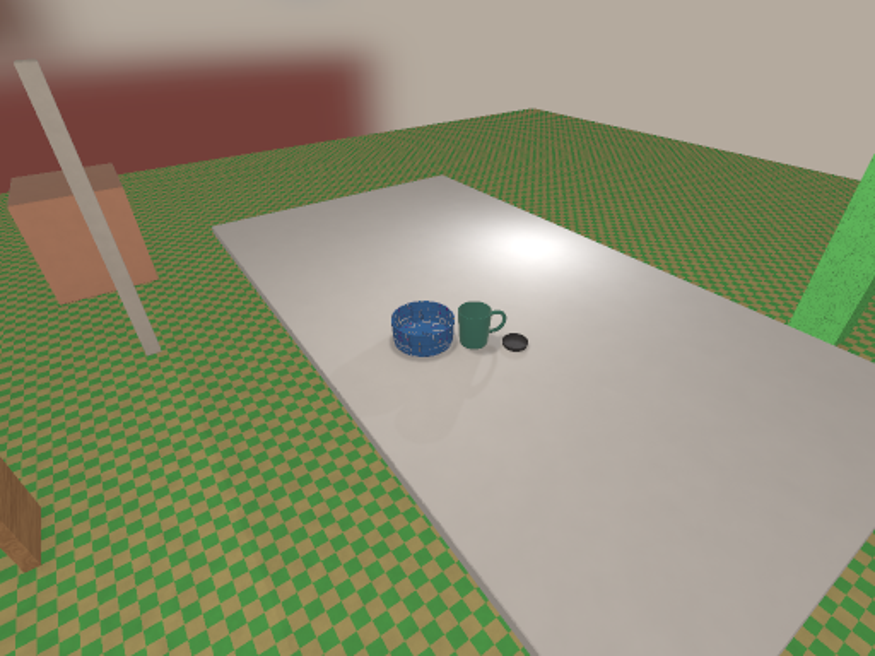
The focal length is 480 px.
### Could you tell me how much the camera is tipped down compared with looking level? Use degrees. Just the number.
35

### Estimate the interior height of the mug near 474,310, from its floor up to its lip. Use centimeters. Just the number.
8.5

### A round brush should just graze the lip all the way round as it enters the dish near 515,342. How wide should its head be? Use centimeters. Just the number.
6.0

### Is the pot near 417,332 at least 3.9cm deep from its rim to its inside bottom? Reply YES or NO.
YES

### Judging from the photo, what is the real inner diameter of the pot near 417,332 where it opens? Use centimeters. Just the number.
14.4

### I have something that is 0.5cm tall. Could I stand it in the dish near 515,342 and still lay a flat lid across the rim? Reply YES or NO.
YES

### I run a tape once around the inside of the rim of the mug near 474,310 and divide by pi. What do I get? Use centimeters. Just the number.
7.6

